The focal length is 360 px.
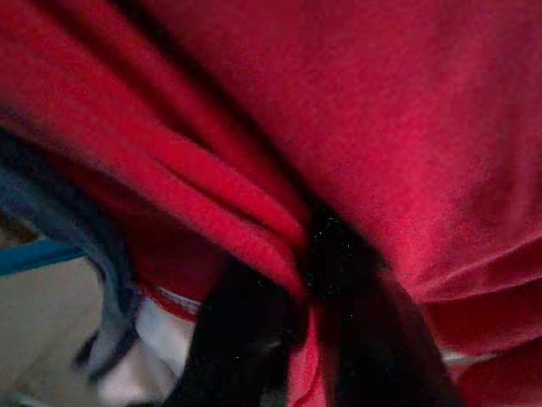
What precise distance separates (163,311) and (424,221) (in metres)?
0.08

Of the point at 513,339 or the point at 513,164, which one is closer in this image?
the point at 513,164

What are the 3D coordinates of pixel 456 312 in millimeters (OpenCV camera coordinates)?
(58, 34, 113)

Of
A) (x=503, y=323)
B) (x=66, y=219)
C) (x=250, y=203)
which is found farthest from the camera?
(x=503, y=323)

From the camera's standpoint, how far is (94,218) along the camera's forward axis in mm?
84

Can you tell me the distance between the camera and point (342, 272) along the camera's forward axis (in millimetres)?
63

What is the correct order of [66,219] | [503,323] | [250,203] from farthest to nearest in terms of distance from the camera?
1. [503,323]
2. [66,219]
3. [250,203]

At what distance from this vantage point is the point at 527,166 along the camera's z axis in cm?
6.7

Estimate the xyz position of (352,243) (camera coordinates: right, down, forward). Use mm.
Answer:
(16, 8, 70)

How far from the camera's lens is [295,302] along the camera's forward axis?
64 mm

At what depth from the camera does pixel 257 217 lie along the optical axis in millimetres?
62

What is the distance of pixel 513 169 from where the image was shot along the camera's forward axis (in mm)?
68

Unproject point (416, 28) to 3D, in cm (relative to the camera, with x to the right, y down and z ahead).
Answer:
(2.2, -2.6, 5.2)

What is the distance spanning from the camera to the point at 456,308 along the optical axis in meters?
0.11

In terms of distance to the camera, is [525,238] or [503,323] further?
[503,323]

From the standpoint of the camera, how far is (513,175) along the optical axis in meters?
0.07

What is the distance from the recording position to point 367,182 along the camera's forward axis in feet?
0.21

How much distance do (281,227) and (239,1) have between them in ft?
0.12

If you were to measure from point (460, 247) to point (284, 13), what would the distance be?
64mm

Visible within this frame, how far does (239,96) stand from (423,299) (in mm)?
79

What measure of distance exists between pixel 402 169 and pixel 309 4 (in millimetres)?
32

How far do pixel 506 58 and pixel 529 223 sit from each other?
3.9 cm

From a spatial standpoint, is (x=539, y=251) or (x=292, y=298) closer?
(x=292, y=298)
